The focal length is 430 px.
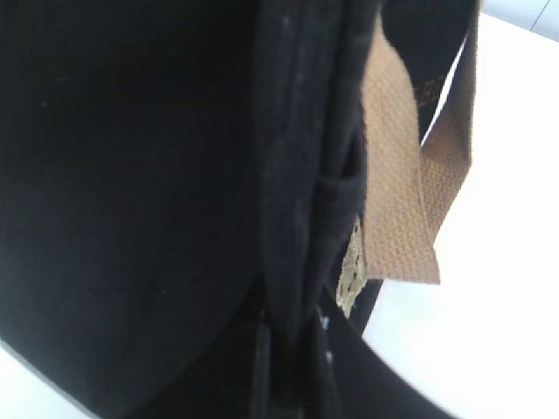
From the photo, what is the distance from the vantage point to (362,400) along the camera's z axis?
66 millimetres

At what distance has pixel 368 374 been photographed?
73 millimetres

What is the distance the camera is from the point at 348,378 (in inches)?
2.84

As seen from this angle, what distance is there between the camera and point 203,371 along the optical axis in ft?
0.245

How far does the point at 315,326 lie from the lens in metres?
0.090

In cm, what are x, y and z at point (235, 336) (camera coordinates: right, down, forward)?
(-0.9, 2.8, 8.7)

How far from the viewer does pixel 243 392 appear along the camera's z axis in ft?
0.222

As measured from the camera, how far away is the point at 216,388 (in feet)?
0.226

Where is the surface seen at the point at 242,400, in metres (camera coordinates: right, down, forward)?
(-0.006, 0.031, 0.065)

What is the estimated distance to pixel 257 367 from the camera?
0.247 feet

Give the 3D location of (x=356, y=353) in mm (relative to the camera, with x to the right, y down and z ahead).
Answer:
(14, 29, 81)

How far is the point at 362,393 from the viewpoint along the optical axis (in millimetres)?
68
